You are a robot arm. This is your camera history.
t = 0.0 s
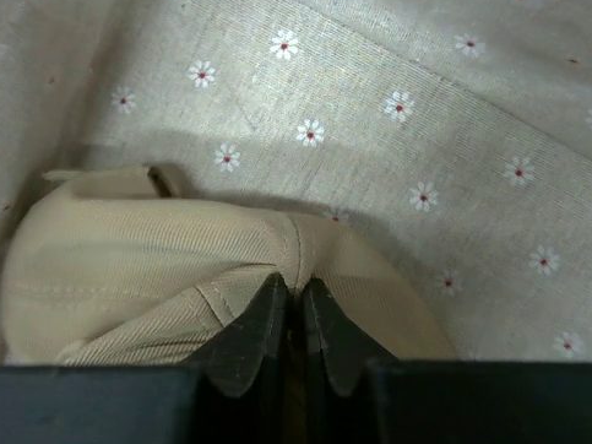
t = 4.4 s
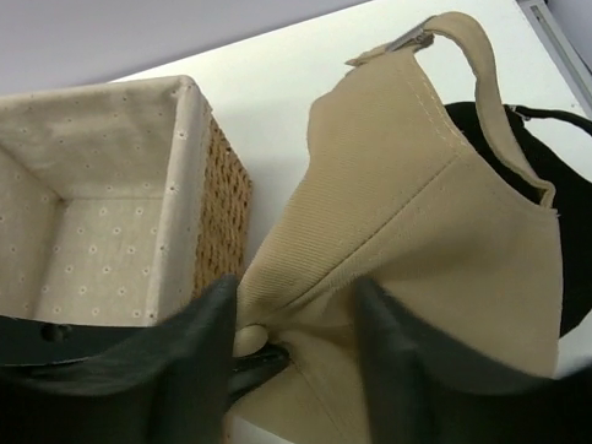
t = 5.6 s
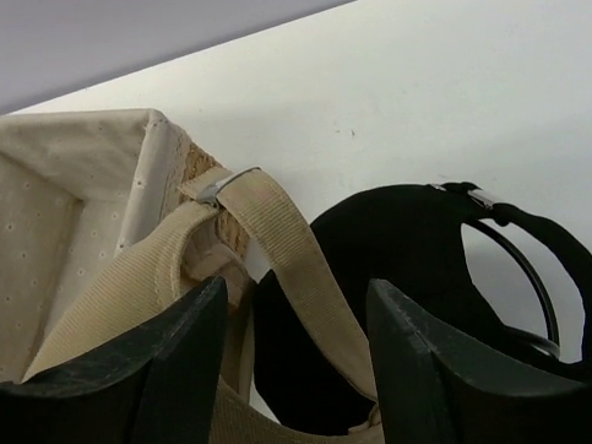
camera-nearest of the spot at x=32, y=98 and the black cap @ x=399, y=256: The black cap @ x=399, y=256.
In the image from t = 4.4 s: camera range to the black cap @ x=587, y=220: 25.8 centimetres.
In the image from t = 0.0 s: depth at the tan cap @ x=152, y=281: 14.2 centimetres.
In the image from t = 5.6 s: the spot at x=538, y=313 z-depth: 39.4 centimetres.
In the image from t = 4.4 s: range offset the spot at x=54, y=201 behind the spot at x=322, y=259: 41.3 centimetres.
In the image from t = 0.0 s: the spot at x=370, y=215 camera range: 18.2 centimetres.
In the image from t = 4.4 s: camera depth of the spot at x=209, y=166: 43.5 centimetres.
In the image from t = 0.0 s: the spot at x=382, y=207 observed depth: 18.0 centimetres.
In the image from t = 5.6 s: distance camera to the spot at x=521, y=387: 6.3 centimetres.
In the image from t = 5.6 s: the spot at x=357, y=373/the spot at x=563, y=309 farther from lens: The spot at x=563, y=309.
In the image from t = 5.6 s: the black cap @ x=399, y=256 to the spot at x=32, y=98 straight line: 66.4 centimetres.
